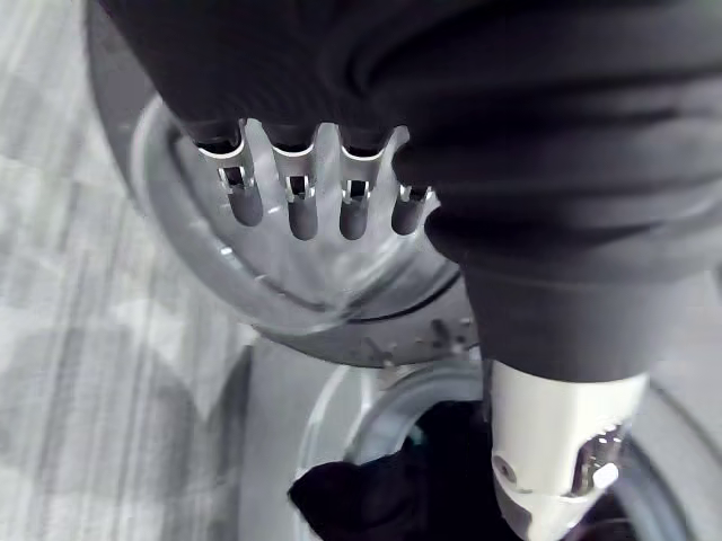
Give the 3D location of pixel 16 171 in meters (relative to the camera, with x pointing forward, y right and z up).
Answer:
(0.490, -0.511, 0.160)

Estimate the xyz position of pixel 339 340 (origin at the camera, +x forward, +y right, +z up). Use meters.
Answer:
(0.391, -0.034, -0.068)

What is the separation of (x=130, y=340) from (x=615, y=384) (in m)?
0.621

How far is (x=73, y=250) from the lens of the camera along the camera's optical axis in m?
0.509

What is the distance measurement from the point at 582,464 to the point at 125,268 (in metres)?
0.642

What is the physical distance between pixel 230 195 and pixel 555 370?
0.469 feet

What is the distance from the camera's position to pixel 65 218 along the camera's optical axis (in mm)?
515

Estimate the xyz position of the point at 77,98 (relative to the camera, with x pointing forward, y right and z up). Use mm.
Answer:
(573, -492, 310)

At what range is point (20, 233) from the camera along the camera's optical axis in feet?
1.552

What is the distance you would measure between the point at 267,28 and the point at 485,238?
50 mm

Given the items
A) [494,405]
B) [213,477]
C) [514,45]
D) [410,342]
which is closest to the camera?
[514,45]

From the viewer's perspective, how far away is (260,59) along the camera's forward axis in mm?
63

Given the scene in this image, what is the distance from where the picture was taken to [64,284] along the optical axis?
1.604 ft

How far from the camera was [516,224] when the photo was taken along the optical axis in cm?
5.6

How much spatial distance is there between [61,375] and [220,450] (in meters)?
0.248

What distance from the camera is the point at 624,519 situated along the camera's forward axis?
25.6 cm

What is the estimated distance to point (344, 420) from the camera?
498 millimetres

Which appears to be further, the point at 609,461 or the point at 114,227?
the point at 114,227

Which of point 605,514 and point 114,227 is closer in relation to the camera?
point 605,514

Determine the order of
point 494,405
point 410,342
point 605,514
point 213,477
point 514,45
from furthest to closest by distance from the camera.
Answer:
point 213,477 → point 410,342 → point 605,514 → point 494,405 → point 514,45

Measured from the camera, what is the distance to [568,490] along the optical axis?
98mm

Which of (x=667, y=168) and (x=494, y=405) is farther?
(x=494, y=405)
